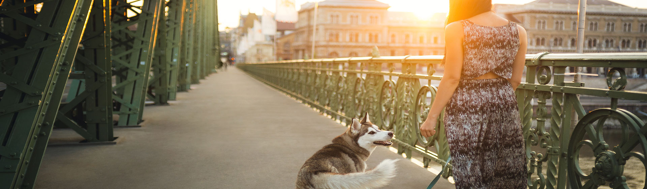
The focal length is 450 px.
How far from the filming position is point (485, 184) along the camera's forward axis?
2596 mm

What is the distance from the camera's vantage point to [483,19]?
2459 millimetres

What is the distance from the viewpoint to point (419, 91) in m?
5.35

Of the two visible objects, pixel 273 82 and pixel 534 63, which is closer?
pixel 534 63

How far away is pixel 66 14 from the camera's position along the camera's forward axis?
4164 mm

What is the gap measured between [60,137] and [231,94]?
410 inches

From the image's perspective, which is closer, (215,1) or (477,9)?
(477,9)

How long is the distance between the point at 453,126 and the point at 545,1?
163 ft

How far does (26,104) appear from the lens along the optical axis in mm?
3717

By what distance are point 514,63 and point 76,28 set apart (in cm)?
414

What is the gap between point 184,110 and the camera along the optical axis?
11.4 m

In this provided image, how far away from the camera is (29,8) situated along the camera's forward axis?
5.24 metres

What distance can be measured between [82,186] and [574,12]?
45638mm

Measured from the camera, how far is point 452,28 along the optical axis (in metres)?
2.45

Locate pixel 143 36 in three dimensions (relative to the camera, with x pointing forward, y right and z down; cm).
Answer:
(836, -336, -107)

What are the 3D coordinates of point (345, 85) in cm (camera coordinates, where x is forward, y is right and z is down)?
(929, 45, -19)

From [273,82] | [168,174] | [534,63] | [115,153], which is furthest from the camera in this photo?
[273,82]

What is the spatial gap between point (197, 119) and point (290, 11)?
23.4 metres

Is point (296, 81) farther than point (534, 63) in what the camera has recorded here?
Yes

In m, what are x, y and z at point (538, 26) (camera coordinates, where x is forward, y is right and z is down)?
(45.16, 21.71, -6.89)

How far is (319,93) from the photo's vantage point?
11.4 meters

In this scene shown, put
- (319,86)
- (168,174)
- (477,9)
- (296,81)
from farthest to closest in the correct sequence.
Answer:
(296,81), (319,86), (168,174), (477,9)

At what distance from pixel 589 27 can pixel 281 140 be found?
3216cm
